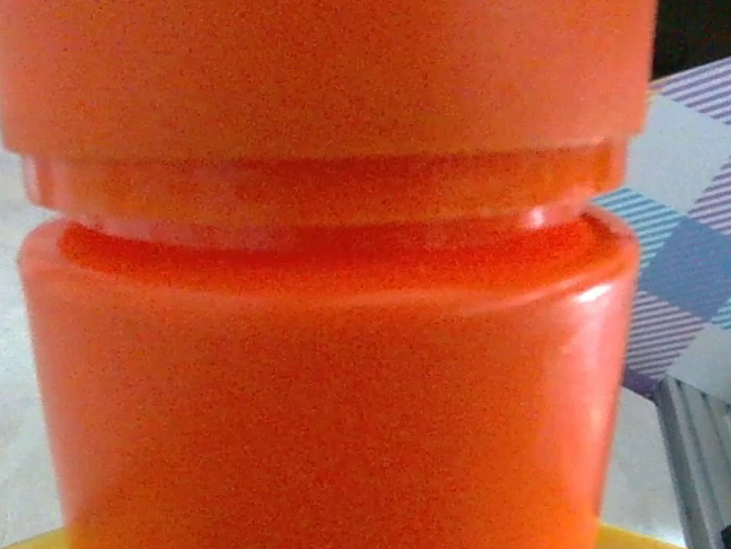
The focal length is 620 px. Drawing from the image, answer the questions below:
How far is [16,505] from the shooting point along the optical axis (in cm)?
30.0

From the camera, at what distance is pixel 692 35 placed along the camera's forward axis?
0.114 metres

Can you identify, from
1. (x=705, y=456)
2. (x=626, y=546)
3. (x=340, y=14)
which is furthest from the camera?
(x=705, y=456)

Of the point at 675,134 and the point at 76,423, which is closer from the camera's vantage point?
the point at 76,423

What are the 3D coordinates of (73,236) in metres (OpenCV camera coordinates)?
(-0.025, -0.003, 0.052)

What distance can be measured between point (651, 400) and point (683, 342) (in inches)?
2.87

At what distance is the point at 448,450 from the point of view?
0.046 m

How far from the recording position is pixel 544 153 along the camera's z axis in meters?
0.048

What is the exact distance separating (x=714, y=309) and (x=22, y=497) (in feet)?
2.161

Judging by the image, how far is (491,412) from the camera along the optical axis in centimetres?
4.6

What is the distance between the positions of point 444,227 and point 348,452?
1.8cm

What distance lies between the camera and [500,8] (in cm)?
4.2

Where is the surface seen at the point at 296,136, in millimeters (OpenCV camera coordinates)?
(-5, -9, 42)

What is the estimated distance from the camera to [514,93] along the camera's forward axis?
0.044 meters

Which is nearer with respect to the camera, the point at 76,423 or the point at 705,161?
the point at 76,423

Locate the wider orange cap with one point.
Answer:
(321, 38)

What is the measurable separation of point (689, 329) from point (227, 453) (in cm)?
73.2

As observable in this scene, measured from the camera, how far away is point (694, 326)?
0.678m
